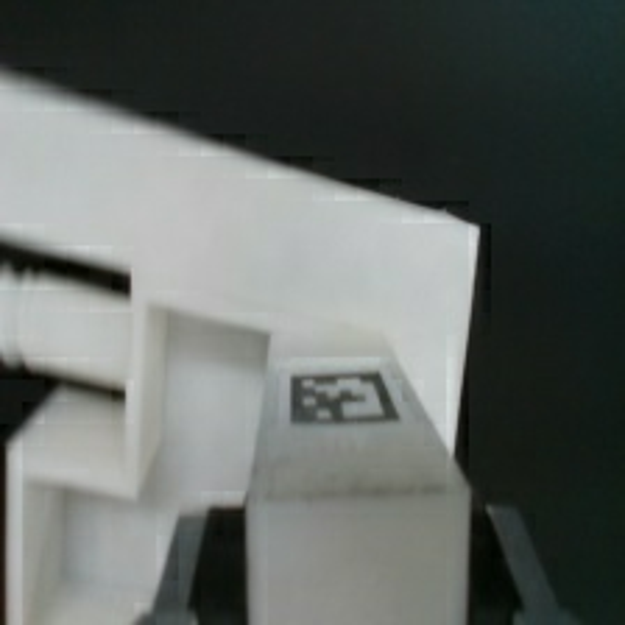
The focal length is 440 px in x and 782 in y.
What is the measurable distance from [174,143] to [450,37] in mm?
89

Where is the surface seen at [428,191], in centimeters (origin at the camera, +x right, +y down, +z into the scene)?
(3.8, -2.2, 14.9)

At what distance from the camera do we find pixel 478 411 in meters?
0.16

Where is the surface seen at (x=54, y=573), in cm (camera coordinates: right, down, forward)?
(-8.9, 5.1, 14.9)

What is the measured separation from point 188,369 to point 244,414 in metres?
0.02

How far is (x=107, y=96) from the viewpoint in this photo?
13.8 centimetres

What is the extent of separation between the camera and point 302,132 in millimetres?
144

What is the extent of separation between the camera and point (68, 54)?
136mm

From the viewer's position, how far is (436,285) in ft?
0.41

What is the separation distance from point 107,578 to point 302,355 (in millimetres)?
88

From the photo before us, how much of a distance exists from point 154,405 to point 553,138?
0.14 m

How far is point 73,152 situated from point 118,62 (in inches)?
1.15

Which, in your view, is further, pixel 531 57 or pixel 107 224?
pixel 531 57

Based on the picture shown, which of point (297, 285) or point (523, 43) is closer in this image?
point (297, 285)

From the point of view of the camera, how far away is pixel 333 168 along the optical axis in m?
0.15

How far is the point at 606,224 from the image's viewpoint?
15.4cm

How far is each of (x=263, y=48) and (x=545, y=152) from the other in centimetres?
9.6

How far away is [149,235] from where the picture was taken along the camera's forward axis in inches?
4.69

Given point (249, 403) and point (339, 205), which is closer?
point (339, 205)

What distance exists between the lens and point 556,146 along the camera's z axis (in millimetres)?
150

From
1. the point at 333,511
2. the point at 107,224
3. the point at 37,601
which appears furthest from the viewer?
the point at 37,601

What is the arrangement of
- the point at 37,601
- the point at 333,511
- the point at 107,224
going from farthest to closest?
1. the point at 37,601
2. the point at 107,224
3. the point at 333,511

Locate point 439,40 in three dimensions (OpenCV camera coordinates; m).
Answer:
(0.040, -0.049, 0.144)
